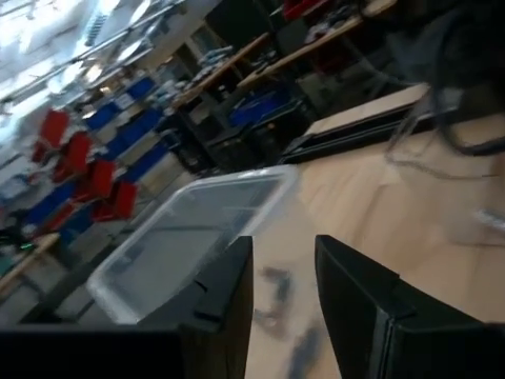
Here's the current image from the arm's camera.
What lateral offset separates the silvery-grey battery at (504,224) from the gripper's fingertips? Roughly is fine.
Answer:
211 millimetres right
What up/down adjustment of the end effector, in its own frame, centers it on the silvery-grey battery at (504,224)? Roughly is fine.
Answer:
71 millimetres down
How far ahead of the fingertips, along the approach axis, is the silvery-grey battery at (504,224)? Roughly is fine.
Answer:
Around 169 millimetres
